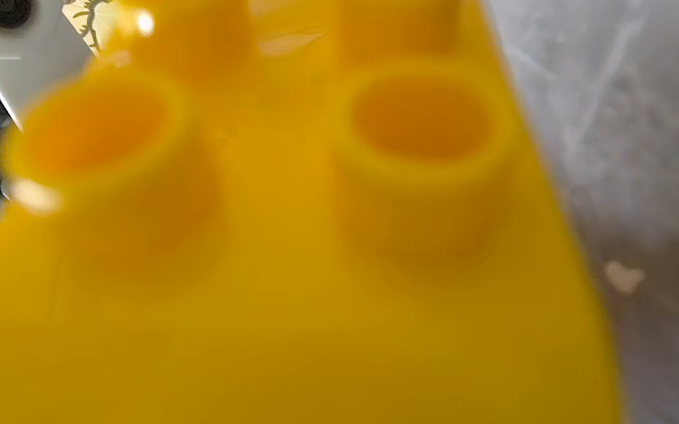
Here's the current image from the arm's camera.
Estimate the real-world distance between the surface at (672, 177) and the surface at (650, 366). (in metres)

0.02 metres

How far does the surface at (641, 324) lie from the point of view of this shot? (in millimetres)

60 millimetres

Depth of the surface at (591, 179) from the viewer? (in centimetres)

7 centimetres

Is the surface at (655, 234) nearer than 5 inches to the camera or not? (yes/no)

yes

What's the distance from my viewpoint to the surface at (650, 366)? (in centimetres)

6 centimetres

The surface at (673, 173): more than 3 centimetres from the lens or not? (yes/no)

yes

